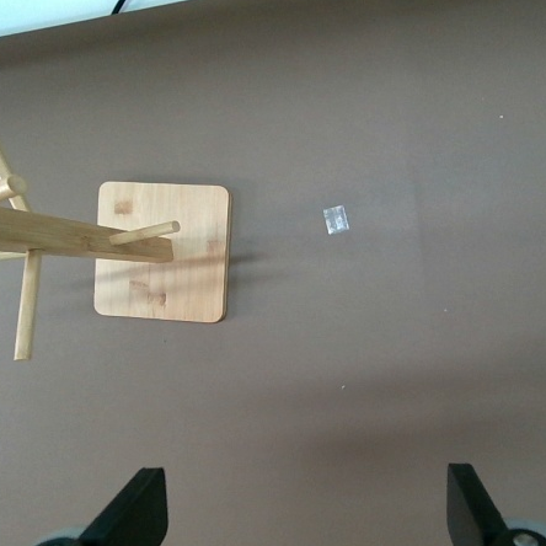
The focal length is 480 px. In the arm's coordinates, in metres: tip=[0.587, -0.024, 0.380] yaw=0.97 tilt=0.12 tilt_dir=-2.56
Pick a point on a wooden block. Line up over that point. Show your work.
Wooden block: pixel (183, 288)
Spot straight below the gripper: (368, 335)
Offset right in the image ≈ -0.217 m
Offset up in the image ≈ 0.059 m
Image right, in the arm's axes = (cos(yaw), sin(yaw)) = (cos(0.97), sin(0.97)) = (0.565, 0.825)
Image up, in the arm's axes = (-sin(yaw), cos(yaw)) = (-0.825, 0.565)
Move = offset right * image right + offset up * image up = -0.217 * (0.565, 0.825) + 0.059 * (-0.825, 0.565) = (-0.171, -0.146) m
Goal = tip + move = (0.587, -0.024) + (-0.171, -0.146) = (0.416, -0.170) m
Length of the move = sqrt((-0.171)^2 + (-0.146)^2) = 0.225 m
Lined up to begin with (within 0.02 m)? 0.225 >= 0.02, so no
